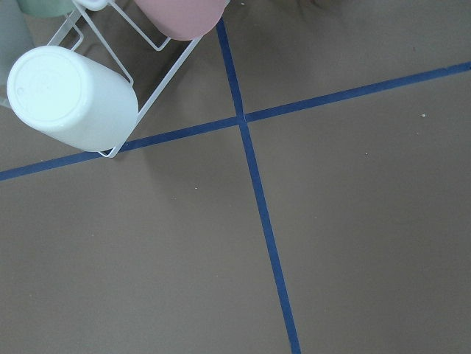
The span of the white cup located at column 68, row 96 along its longest direction is 10.2cm.
